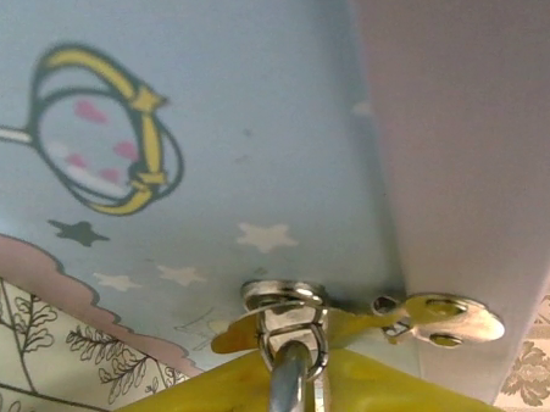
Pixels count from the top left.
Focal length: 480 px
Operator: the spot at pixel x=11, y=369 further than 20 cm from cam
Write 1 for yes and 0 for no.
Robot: 0
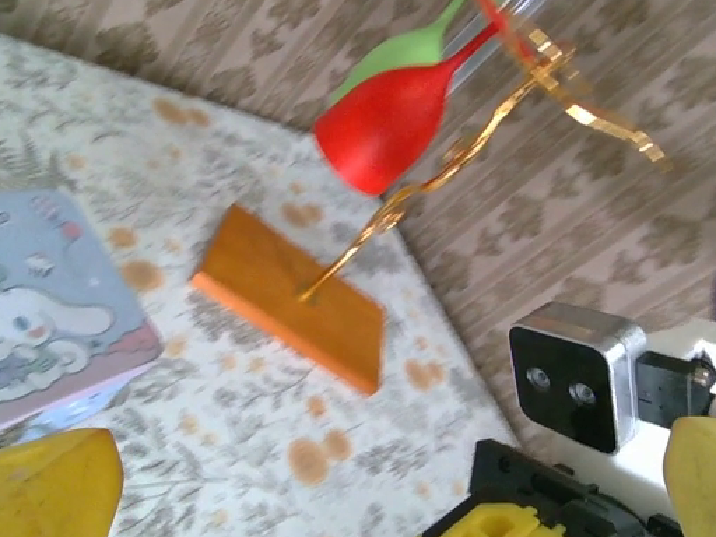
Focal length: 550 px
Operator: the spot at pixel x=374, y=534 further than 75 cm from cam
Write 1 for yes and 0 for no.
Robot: 0
